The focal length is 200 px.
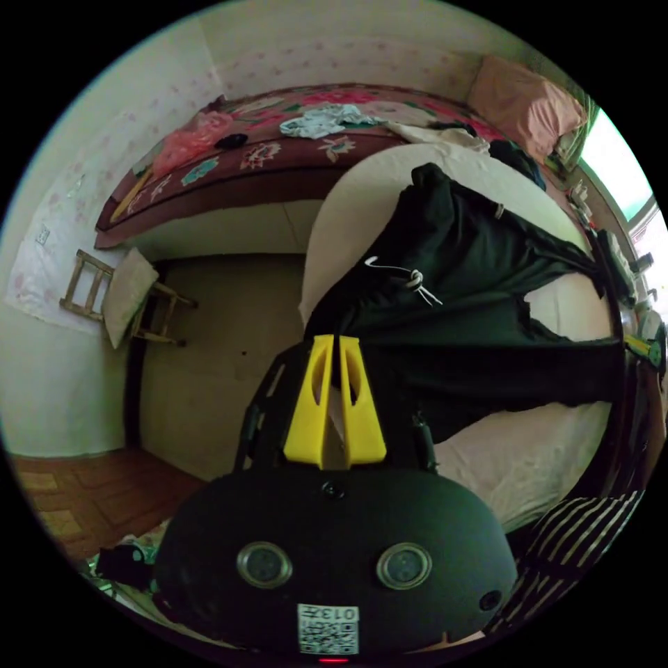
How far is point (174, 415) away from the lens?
111.4 centimetres

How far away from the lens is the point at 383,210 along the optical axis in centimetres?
34.3

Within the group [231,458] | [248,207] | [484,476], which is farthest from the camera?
[231,458]

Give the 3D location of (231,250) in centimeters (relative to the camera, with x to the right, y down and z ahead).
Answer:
(-66.5, -55.4, 105.8)

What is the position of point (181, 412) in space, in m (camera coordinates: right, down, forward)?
(-1.147, 0.546, 1.117)

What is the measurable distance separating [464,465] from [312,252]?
0.453 metres

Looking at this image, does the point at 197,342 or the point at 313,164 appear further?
the point at 197,342

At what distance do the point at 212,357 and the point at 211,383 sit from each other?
0.180m

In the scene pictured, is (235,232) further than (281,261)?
No

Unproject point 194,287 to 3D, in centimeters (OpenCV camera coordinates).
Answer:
(-113.8, -40.9, 129.1)

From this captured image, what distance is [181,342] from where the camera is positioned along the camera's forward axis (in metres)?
1.181

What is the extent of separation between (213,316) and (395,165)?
1377 mm

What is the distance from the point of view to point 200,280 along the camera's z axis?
1296 millimetres

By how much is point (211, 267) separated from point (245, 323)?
0.608m

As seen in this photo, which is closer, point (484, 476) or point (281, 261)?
point (484, 476)

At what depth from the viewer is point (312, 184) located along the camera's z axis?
0.567 m

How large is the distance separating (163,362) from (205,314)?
22.32 inches

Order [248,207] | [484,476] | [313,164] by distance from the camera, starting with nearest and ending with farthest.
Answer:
[484,476] → [313,164] → [248,207]

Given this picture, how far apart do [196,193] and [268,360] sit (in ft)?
3.168

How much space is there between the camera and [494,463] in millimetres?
239

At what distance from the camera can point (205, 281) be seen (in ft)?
4.229

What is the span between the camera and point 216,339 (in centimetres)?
120.5

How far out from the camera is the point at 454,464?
0.248m
